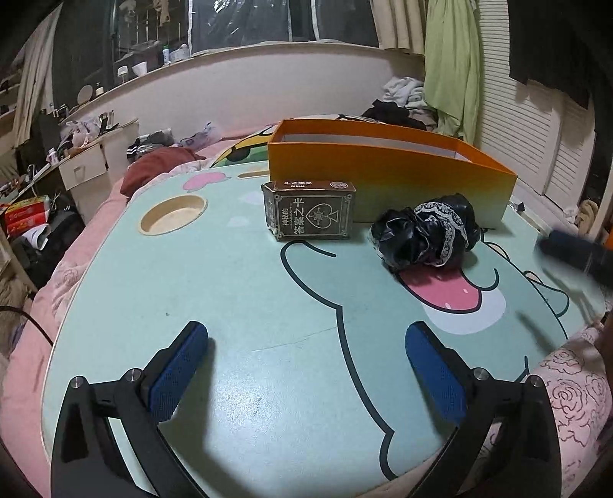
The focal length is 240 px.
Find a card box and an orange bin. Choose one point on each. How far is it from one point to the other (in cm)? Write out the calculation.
Card box: at (312, 211), depth ≈ 16.6 cm
Orange bin: at (390, 179), depth ≈ 16.8 cm
Gap across the image ≈ 6.7 cm
Depth gap = 16.8 − 16.6 = 0.2 cm
Total distance = √(gap across the image² + depth gap²) = √(6.7² + 0.2²) = 6.7 cm
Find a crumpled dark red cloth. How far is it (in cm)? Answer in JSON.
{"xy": [161, 168], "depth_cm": 72.7}
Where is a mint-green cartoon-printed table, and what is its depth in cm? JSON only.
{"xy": [230, 306], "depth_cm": 13.6}
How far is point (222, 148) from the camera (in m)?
1.110
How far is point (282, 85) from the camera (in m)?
1.106
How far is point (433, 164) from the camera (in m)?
0.157
